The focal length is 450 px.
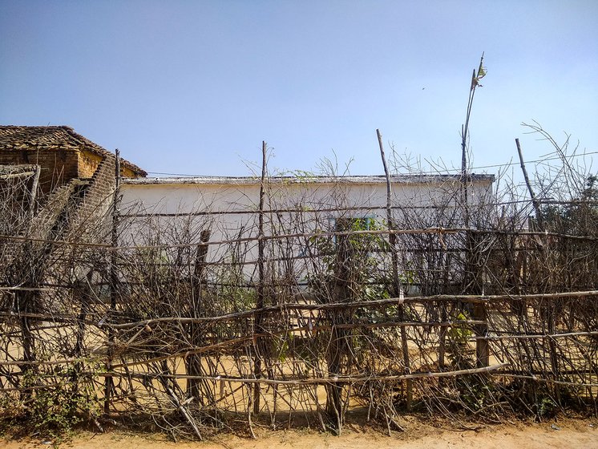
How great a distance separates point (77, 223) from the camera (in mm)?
5070

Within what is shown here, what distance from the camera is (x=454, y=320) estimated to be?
16.1 feet

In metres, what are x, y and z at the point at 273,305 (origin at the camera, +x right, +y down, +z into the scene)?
(-0.27, 0.87, 4.79)

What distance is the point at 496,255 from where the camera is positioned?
200 inches

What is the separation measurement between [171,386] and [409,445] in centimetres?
253

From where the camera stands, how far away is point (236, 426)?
4.88 meters

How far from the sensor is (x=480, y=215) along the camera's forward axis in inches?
203

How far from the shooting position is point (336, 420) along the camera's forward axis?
15.9 ft

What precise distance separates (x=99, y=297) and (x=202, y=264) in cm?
122

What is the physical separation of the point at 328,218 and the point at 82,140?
1364 cm

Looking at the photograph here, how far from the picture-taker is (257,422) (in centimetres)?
495

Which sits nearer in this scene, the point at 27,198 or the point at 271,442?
the point at 271,442

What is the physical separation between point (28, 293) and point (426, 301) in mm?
4332

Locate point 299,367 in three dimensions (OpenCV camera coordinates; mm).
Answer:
(4, 1538, 4816)

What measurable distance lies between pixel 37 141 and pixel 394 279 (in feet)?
46.6

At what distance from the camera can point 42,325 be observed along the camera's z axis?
16.1ft

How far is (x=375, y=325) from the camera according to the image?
4.73 metres

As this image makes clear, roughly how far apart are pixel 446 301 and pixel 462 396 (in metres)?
1.08

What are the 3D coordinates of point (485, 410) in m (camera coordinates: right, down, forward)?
(2.03, 2.03, 4.88)

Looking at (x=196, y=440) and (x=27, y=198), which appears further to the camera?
(x=27, y=198)
